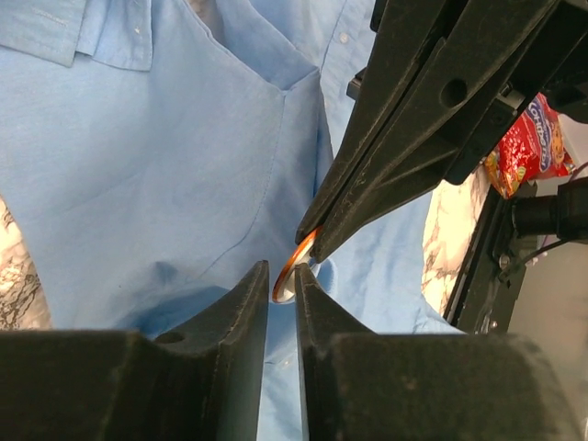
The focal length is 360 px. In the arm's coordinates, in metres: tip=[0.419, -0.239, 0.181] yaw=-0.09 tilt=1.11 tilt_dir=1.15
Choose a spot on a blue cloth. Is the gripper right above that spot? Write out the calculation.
Blue cloth: pixel (168, 130)
Going straight down, the gripper lands at: (191, 272)
Error right in the picture ≈ -0.015 m
Error up in the picture ≈ 0.107 m
Picture right, in the arm's axes = (cos(yaw), sin(yaw)) = (cos(-0.09), sin(-0.09)) = (0.996, -0.090)
Picture up, in the arm's axes = (-sin(yaw), cos(yaw)) = (0.090, 0.996)
Move = error right · picture right + error up · picture up = -0.015 · (0.996, -0.090) + 0.107 · (0.090, 0.996) = (-0.005, 0.108) m
Target = tip + move = (0.419, -0.239) + (-0.005, 0.108) = (0.414, -0.131) m
Length of the move = √((-0.005)² + 0.108²) = 0.108 m
Lined up (within 0.02 m)? 0.108 ≥ 0.02, so no
